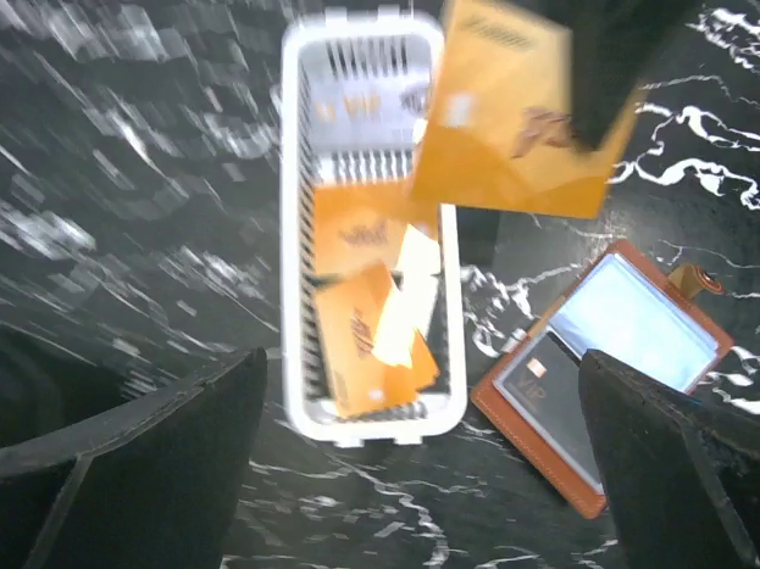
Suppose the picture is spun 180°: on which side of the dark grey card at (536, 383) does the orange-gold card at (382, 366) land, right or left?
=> right
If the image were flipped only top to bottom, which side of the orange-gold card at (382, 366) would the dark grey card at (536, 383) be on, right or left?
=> right
